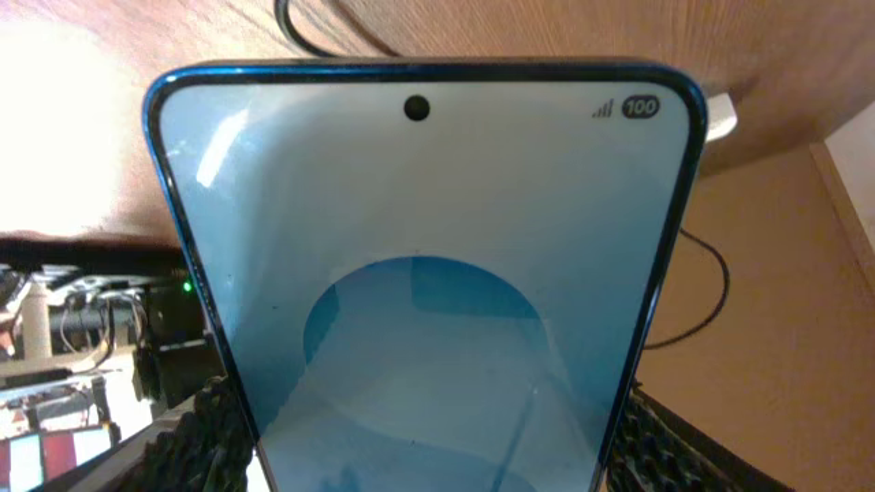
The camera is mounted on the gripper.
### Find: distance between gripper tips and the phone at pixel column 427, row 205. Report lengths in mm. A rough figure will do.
50 mm

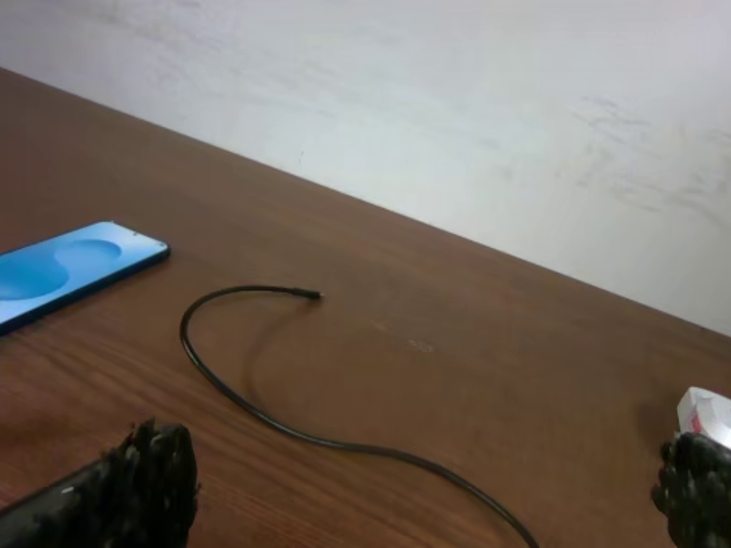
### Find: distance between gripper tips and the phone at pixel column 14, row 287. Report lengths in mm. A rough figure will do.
385 mm

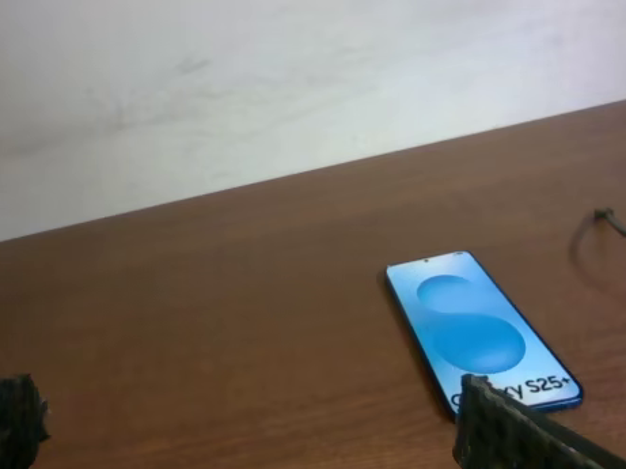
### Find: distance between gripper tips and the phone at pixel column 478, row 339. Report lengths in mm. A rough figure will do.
253 mm

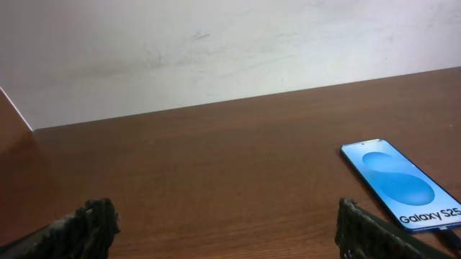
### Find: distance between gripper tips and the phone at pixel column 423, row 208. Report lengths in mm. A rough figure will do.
279 mm

